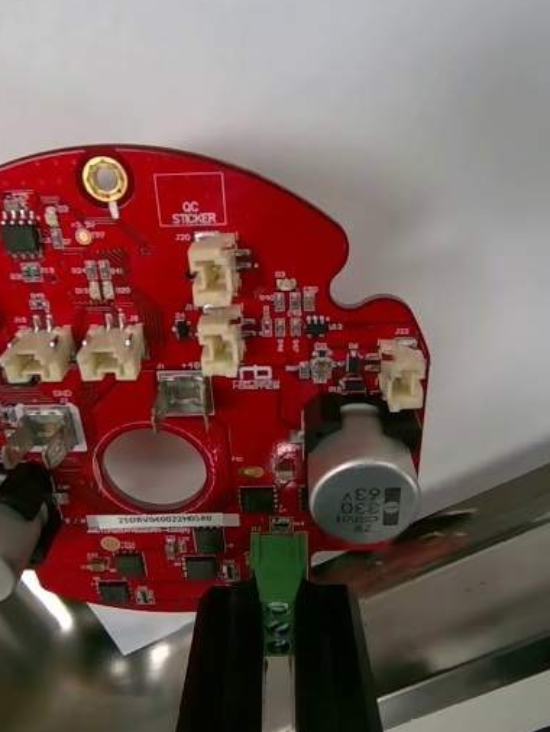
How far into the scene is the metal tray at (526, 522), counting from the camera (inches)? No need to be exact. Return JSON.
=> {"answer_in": 5}
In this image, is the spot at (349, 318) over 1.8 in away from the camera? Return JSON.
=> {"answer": true}
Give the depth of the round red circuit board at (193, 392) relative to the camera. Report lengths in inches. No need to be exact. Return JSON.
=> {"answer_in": 4}
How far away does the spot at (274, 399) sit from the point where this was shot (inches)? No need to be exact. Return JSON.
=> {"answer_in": 4}
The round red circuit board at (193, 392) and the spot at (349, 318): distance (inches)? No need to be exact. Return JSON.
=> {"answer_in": 1}
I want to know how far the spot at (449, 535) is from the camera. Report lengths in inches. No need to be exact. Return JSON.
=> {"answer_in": 6}
